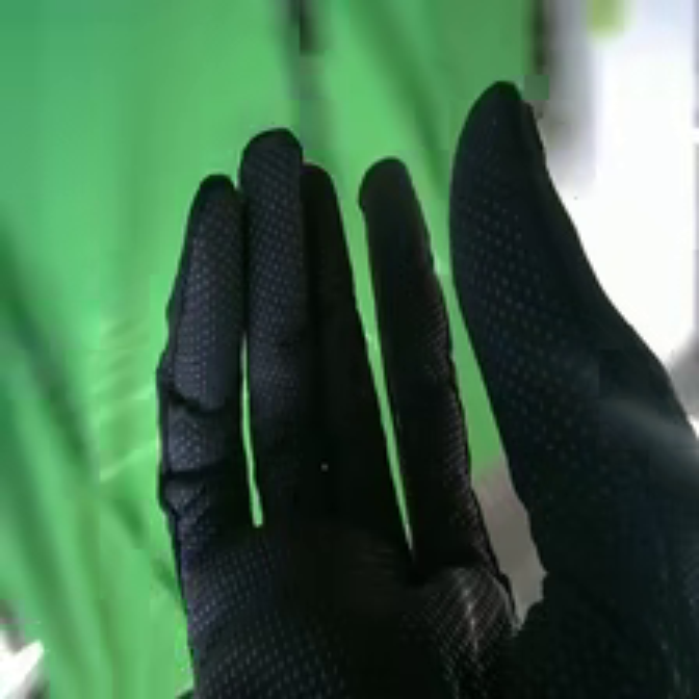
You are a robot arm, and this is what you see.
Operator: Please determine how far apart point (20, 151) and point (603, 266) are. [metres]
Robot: Close to 3.23 metres.
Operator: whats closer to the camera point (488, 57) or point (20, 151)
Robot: It's point (20, 151).
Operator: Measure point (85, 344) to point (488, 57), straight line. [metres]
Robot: approx 1.42 metres
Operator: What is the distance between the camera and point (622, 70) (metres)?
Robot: 2.41 metres.
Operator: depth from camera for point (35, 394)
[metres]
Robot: 1.03 metres from the camera.
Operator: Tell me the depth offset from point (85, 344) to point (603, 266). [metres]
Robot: I'd say 1.53 metres.
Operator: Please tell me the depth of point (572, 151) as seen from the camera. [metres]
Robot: Close to 2.62 metres.
